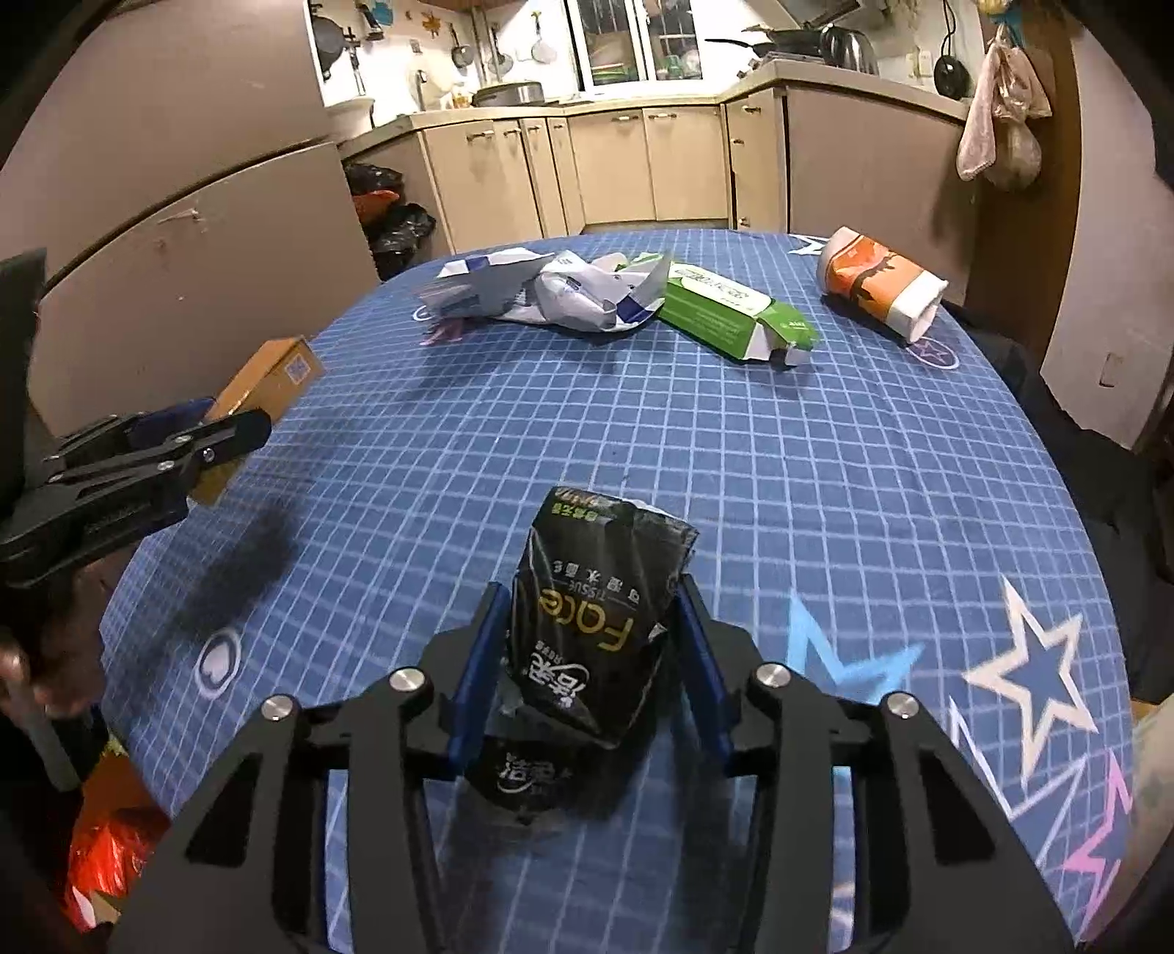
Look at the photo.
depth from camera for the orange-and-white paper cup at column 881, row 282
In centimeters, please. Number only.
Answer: 21.7
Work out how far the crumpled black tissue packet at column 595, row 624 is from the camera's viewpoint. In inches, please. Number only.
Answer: 4.1
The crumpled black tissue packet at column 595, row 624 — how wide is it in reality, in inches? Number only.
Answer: 1.6
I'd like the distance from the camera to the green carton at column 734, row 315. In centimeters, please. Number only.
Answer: 21.8
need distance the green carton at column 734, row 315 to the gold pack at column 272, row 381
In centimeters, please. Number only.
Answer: 23.1
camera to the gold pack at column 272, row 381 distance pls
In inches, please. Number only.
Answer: 6.3
